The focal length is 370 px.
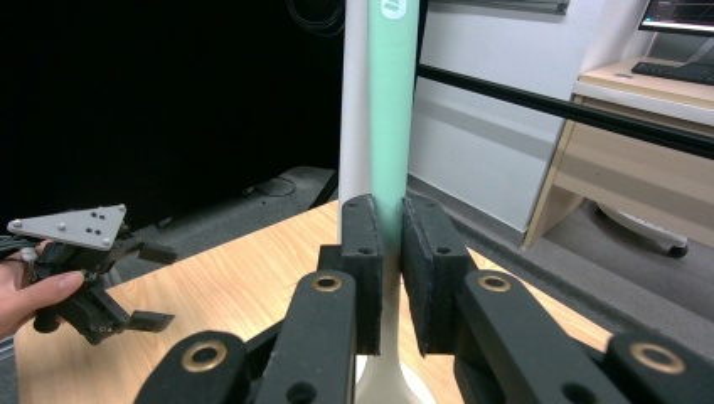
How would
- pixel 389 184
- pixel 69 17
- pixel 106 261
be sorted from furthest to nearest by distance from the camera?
1. pixel 69 17
2. pixel 106 261
3. pixel 389 184

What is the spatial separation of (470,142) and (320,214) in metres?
1.163

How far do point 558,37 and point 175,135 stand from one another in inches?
57.79

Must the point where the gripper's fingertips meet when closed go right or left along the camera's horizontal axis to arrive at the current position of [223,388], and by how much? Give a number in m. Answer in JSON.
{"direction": "left", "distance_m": 0.027}

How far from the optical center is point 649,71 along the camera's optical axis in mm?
1284

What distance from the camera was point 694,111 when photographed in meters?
1.020

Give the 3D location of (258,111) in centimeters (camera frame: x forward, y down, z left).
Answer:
(165.6, -40.6, 44.3)

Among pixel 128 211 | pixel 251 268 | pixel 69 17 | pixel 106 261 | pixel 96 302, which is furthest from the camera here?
pixel 128 211

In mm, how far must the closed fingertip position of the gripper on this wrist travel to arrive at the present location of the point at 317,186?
1941

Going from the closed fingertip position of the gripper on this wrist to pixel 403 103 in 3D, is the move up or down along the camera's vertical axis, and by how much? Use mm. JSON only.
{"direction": "up", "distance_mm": 31}

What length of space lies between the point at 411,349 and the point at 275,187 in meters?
1.642

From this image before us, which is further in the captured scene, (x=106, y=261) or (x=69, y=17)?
(x=69, y=17)

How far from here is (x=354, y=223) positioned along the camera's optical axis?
8.8 centimetres

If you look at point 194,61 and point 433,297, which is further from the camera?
point 194,61

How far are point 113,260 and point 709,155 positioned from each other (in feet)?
3.761

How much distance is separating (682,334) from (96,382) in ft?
5.510

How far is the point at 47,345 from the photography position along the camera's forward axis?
0.432 metres

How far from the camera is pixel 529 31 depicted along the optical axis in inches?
52.49

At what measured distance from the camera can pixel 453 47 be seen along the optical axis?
1.591 meters

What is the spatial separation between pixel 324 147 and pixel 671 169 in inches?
58.16

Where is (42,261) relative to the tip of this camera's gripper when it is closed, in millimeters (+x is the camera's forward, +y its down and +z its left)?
(214, 48, 291)

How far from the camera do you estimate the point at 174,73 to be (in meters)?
1.344

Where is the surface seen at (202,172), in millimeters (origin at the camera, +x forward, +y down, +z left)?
(1601, -127, 672)

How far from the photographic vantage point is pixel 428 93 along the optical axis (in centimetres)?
174.3

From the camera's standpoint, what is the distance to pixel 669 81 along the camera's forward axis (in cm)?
121.1

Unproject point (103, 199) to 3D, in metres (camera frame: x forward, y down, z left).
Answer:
(1.370, -0.008, 0.953)

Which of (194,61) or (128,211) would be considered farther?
(128,211)
